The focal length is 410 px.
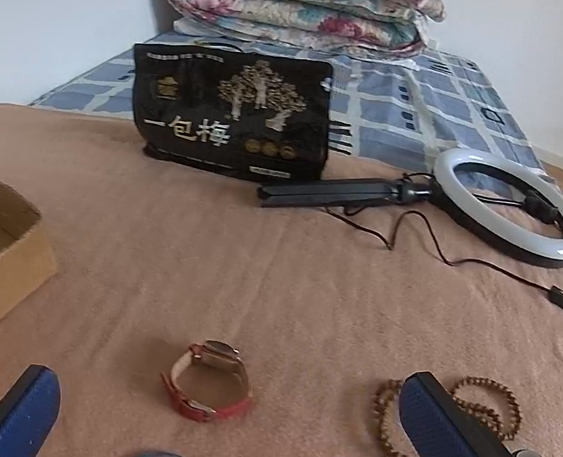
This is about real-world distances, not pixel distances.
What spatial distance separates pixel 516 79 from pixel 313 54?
926mm

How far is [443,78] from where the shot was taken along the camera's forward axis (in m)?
1.056

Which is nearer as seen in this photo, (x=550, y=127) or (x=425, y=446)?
(x=425, y=446)

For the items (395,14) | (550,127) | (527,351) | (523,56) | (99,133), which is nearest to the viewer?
(527,351)

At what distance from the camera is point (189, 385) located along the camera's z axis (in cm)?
27.6

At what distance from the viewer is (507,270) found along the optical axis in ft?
1.383

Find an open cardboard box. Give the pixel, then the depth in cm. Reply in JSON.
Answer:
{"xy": [3, 267], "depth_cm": 26.7}

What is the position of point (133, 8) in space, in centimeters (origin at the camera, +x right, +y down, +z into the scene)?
(-37.1, -59.4, 93.0)

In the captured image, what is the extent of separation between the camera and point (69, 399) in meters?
0.247

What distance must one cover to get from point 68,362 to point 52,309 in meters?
0.059

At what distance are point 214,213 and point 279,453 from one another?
26.1 cm

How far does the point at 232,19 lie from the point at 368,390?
1.022 meters

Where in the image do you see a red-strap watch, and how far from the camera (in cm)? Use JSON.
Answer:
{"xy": [213, 380], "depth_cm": 28.3}

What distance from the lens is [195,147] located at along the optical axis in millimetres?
477

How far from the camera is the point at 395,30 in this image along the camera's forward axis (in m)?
0.975

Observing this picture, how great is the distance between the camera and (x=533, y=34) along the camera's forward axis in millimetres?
1228

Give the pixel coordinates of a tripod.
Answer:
[510,213]

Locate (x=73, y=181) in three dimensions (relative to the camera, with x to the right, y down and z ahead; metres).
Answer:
(-0.250, -0.060, 0.451)

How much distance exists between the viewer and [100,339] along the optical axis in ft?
0.958

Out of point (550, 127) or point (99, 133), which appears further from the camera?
point (550, 127)

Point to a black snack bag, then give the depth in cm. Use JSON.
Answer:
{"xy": [233, 113], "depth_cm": 44.5}
